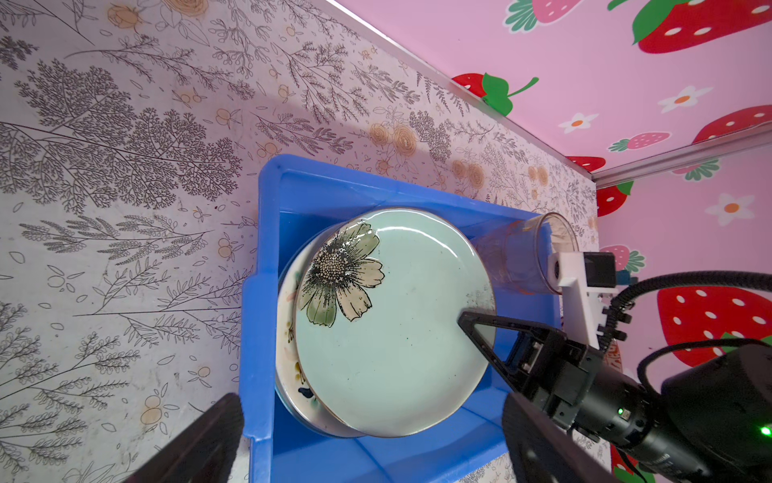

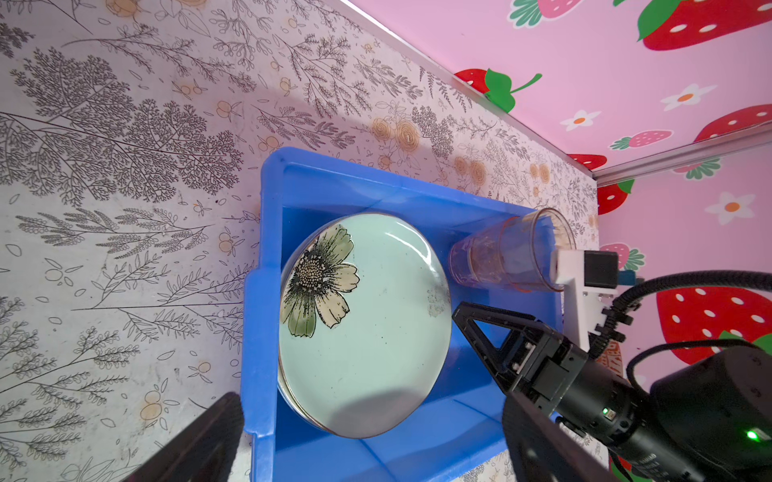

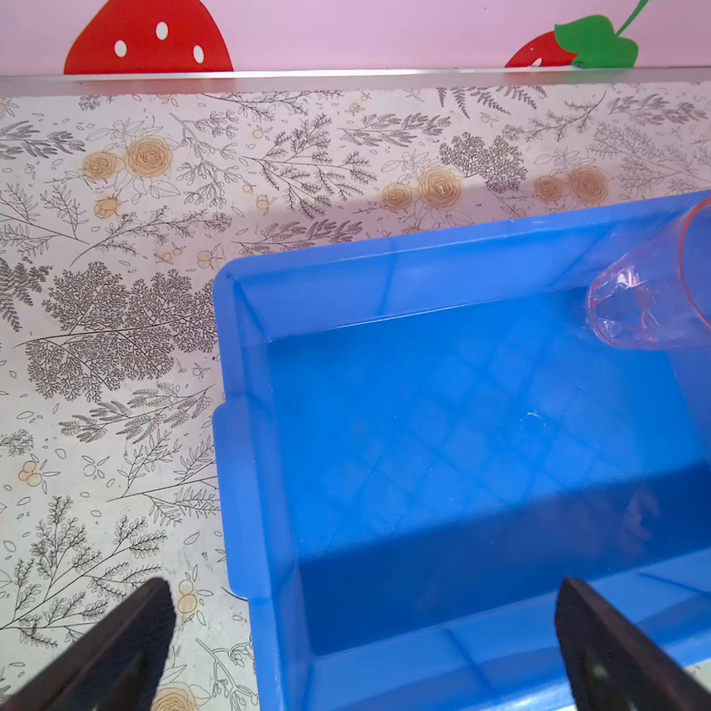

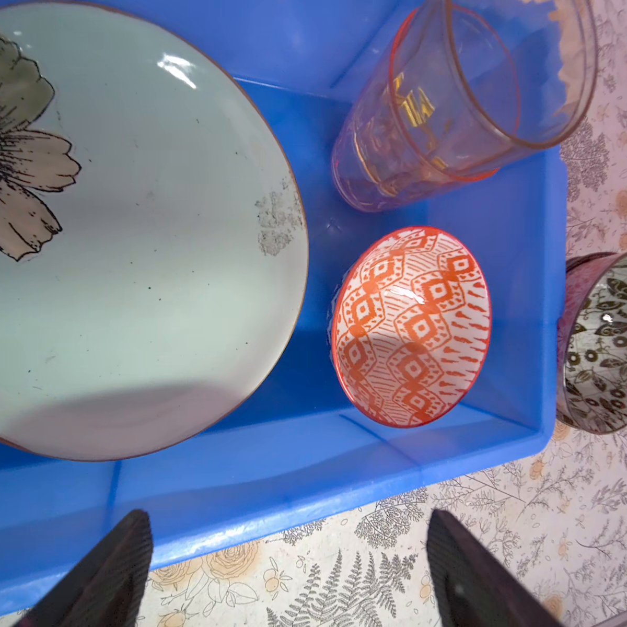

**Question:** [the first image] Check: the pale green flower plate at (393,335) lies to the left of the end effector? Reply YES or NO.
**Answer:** NO.

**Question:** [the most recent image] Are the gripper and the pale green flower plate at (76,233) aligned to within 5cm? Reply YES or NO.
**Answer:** NO.

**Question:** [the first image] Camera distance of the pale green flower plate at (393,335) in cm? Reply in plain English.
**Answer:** Roughly 27.2cm.

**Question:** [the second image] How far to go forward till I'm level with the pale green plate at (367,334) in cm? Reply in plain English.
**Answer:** About 15.4cm along the axis.

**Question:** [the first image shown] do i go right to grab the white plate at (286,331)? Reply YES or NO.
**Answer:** NO.

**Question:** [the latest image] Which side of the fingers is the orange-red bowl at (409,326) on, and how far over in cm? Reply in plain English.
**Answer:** I'd say 9.4cm right.

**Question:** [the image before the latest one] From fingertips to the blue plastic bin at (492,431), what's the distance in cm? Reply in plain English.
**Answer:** Approximately 23.9cm.

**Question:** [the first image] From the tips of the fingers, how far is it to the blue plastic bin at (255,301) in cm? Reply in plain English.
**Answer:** I'd put it at 10.7cm.

